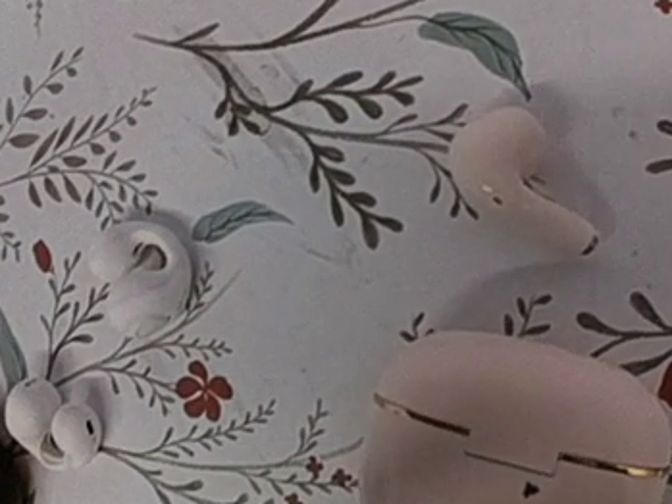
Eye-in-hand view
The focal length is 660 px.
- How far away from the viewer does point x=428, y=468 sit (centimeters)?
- 10.1 cm.
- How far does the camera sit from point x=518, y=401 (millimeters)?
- 99 mm.
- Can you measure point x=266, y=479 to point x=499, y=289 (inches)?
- 2.6 in.
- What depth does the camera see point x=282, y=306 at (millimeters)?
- 139 mm.
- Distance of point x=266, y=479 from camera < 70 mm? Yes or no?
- No.
